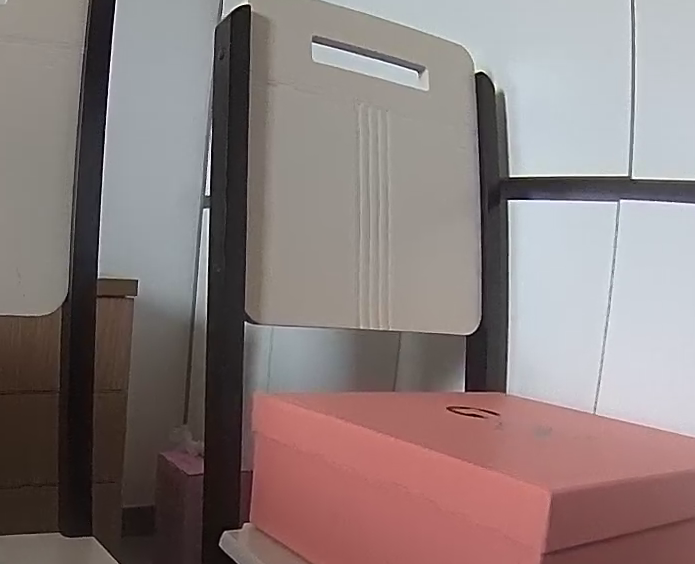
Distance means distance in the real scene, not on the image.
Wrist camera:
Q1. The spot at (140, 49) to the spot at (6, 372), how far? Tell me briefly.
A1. About 784 millimeters.

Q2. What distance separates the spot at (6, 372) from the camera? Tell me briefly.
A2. 957 millimeters from the camera.

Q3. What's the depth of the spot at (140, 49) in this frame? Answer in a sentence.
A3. The depth is 1452 millimeters.

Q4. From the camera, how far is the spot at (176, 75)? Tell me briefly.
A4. Close to 1501 millimeters.

